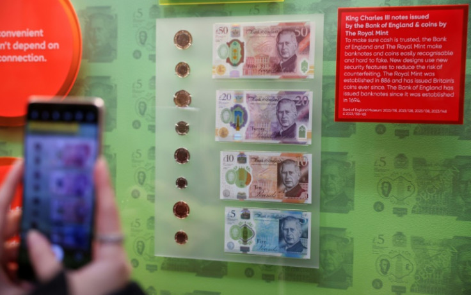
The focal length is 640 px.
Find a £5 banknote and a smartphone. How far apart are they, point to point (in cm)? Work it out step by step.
£5 banknote: at (267, 232), depth ≈ 90.2 cm
Smartphone: at (60, 178), depth ≈ 60.0 cm
Difference across the image ≈ 22.7 cm
Depth difference = 90.2 - 60.0 = 30.2 cm
Straight-line distance = √(difference across the image² + depth difference²) = √(22.7² + 30.2²) = 37.8 cm
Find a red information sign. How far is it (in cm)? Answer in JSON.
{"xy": [402, 64], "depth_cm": 85.1}
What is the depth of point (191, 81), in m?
0.917
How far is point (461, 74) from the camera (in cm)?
83.9
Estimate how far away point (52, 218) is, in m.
0.596
